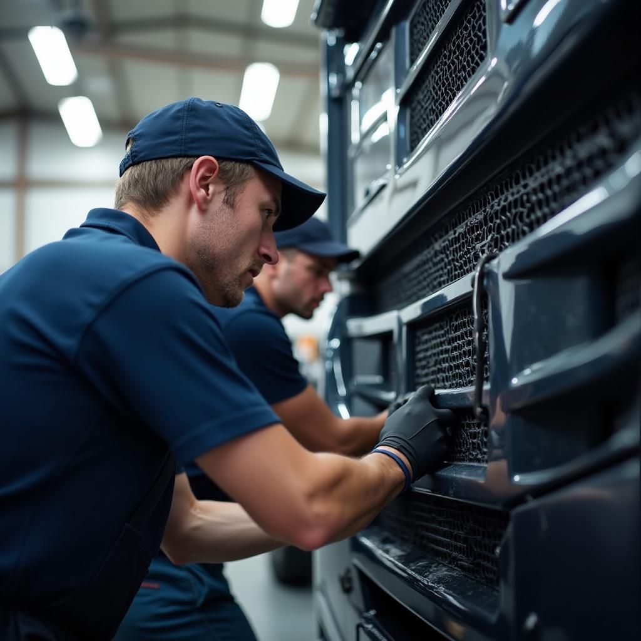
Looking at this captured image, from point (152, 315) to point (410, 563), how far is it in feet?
2.18

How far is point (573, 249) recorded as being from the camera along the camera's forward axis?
0.73 m

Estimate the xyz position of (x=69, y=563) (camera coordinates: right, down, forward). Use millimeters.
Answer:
(-372, 361, 1070)

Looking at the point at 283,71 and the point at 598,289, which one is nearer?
the point at 598,289

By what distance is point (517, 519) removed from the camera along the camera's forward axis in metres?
0.83

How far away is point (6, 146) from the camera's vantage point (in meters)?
13.1

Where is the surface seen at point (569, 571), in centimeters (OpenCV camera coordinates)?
(26, 26, 74)

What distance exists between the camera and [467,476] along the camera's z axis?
1.02 meters

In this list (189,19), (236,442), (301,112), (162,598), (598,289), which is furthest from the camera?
(301,112)

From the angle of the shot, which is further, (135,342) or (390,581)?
(390,581)

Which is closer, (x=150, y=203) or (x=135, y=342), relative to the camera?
(x=135, y=342)

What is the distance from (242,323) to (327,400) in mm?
334

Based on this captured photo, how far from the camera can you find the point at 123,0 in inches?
373

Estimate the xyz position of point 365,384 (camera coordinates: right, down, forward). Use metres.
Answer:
(0.12, 0.17, 1.92)

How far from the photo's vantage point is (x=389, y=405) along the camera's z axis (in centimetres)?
168

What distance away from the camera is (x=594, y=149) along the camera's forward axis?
2.52ft

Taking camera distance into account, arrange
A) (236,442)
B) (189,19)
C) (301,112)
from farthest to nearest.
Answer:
1. (301,112)
2. (189,19)
3. (236,442)

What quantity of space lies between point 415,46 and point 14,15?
9.67 m

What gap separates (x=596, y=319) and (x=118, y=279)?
629 mm

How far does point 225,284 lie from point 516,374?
2.16 feet

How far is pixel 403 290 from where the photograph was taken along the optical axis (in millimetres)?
1672

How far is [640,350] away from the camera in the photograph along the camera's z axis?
644 mm

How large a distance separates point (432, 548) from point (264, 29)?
9.63 meters
